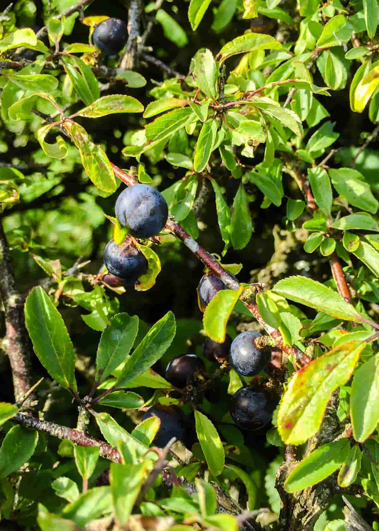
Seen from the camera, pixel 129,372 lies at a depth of 180 mm.
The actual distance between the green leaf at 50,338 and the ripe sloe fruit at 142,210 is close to 38 mm.
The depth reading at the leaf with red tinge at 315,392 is 154 mm.
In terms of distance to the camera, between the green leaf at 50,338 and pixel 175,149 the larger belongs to pixel 175,149.
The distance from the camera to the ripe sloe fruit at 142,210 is 173 mm.
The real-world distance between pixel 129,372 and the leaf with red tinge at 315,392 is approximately 49 mm.
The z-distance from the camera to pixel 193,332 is 260 mm.
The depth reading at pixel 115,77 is 246 mm.
